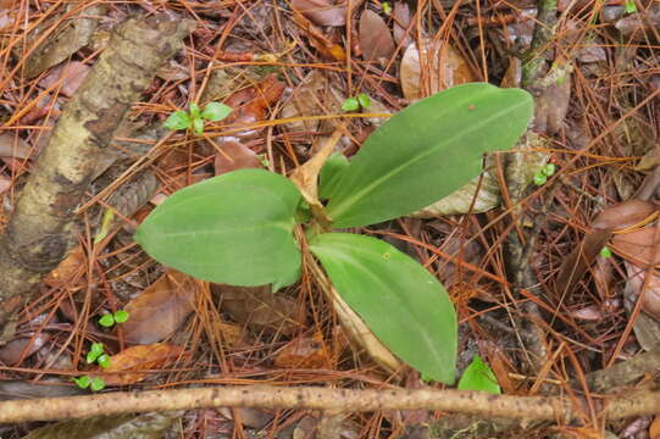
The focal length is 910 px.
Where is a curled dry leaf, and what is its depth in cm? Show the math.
Pixel: (139, 362)
Edges: (103, 377), (179, 346)
Size in pixels = sqrt((179 - 103)^2 + (377 - 346)^2) = 82 px
Real size ≈ 5.1 cm
Depth = focal length * real size / size in pixels = 910 * 5.1 / 82 = 56.6 cm
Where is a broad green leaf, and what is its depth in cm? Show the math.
Pixel: (427, 151)
Edges: (330, 215), (527, 93)
Size in pixels = sqrt((527 - 330)^2 + (215 - 93)^2) = 232 px
Real size ≈ 13.0 cm
Depth = focal length * real size / size in pixels = 910 * 13.0 / 232 = 51.0 cm
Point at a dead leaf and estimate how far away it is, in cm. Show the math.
Pixel: (260, 307)
Edges: (211, 289), (301, 323)
Size in pixels = sqrt((301 - 211)^2 + (323 - 289)^2) = 96 px
Real size ≈ 6.1 cm
Depth = focal length * real size / size in pixels = 910 * 6.1 / 96 = 57.8 cm
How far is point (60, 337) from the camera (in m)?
0.564
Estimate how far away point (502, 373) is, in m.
0.582
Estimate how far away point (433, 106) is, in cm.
50.8
